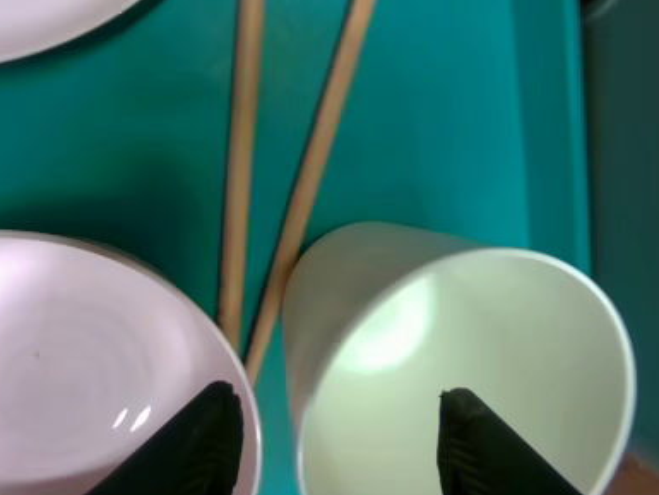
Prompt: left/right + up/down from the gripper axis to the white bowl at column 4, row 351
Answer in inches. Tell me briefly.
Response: Move 4.0 inches left and 1.6 inches down.

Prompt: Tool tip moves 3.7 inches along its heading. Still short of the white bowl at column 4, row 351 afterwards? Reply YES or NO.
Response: NO

